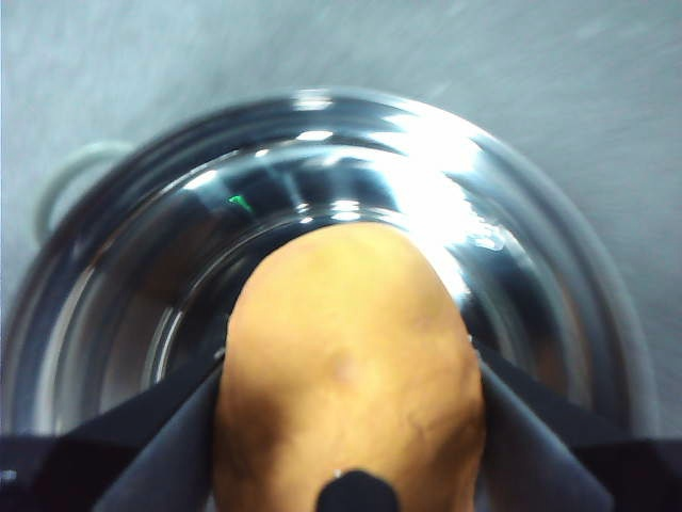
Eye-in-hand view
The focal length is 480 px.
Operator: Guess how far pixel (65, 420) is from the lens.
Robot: 0.202 m.
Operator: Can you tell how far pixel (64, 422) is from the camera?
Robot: 0.202 m.
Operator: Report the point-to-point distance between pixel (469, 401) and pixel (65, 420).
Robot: 0.183 m.
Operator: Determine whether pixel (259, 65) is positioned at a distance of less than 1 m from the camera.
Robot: Yes.
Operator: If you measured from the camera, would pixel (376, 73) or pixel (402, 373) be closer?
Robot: Pixel (402, 373).
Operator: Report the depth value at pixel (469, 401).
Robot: 0.095 m.
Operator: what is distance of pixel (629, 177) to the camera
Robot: 0.326 m.
